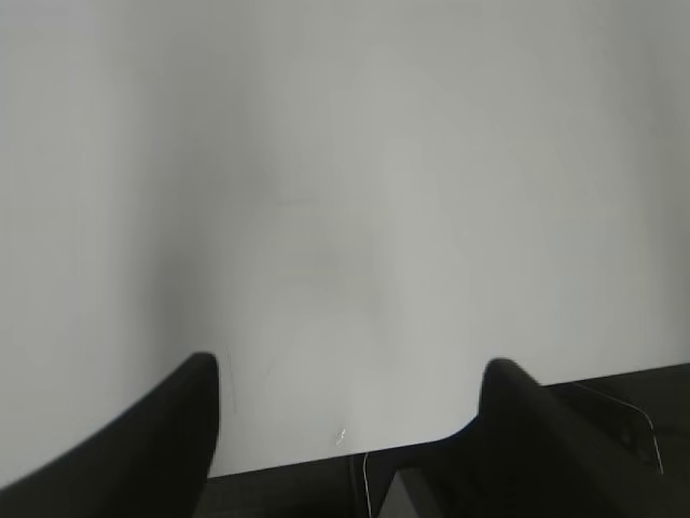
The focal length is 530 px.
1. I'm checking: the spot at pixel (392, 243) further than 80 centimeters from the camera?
No
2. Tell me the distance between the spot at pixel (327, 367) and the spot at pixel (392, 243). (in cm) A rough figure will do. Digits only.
9
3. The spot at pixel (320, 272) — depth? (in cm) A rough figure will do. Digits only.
35
